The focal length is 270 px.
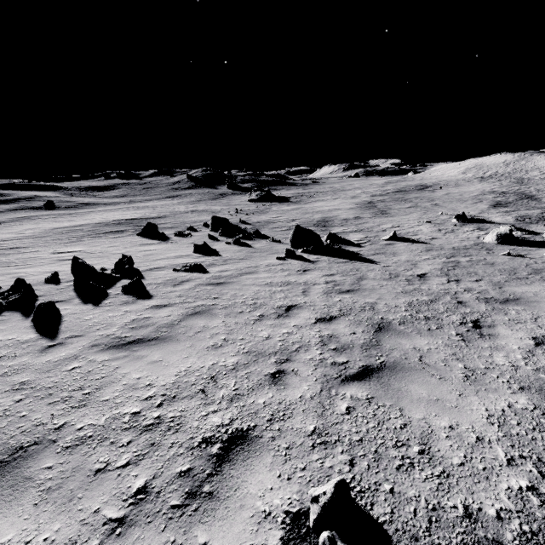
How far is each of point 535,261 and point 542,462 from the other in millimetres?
12144

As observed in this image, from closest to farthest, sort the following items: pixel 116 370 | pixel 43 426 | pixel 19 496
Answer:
pixel 19 496 → pixel 43 426 → pixel 116 370

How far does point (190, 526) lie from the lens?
6.95 ft

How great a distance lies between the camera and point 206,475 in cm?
253

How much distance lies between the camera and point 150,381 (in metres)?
3.90

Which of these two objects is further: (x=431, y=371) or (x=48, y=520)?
(x=431, y=371)

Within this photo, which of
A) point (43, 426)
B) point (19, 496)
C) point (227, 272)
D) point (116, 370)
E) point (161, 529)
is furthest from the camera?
point (227, 272)

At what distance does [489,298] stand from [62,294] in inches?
478

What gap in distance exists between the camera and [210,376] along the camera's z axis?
13.2 feet

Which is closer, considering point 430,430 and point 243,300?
point 430,430

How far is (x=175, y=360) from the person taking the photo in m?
4.46

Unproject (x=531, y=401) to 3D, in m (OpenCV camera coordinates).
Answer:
(3.48, 1.73, 3.66)

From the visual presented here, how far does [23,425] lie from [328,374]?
383 cm

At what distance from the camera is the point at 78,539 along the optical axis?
2031mm

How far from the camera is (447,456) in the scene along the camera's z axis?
9.14ft

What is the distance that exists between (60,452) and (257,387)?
222 cm

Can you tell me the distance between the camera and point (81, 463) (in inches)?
104

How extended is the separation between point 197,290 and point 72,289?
4031mm

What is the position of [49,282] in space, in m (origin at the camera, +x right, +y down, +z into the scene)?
(-7.79, 0.34, 9.53)

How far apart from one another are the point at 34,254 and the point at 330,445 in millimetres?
20206

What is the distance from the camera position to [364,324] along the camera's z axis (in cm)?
590

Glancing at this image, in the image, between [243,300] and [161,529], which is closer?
[161,529]

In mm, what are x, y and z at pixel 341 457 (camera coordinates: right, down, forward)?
(699, 1865, 2744)
